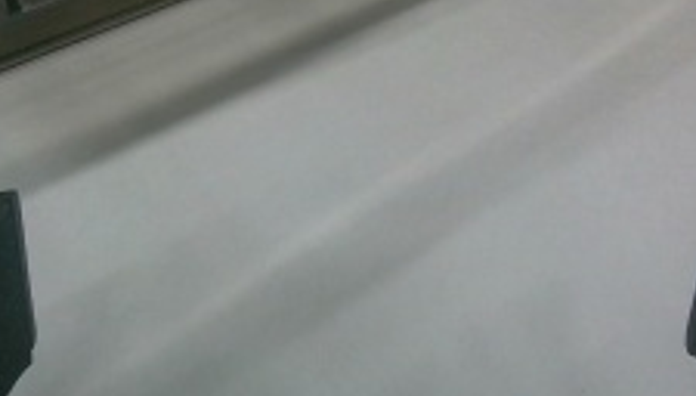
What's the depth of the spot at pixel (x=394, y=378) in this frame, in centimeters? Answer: Estimated at 14.7cm.
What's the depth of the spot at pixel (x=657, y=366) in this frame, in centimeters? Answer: Estimated at 15.6cm.
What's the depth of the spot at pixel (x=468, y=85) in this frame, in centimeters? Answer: Estimated at 20.7cm.
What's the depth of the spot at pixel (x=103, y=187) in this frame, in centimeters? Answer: Estimated at 16.8cm.
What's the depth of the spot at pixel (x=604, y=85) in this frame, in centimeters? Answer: Estimated at 21.3cm.
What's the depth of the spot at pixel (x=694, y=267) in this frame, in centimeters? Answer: Estimated at 17.5cm.
